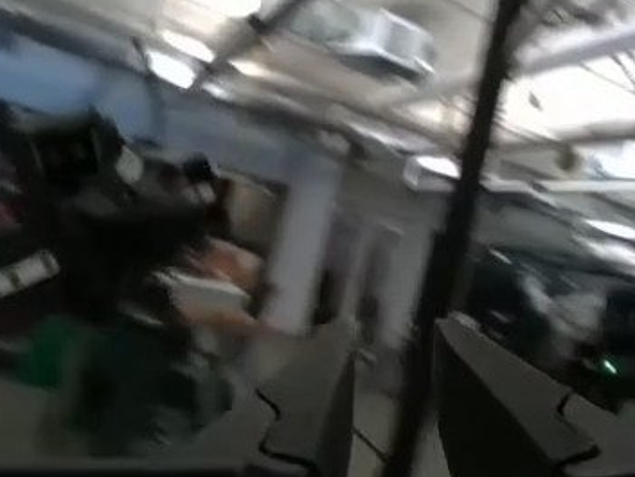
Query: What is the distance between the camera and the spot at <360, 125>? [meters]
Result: Estimated at 4.46 metres.
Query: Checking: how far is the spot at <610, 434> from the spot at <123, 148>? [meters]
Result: I get 0.38 metres.
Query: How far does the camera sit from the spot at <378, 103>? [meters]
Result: 4.16 metres.
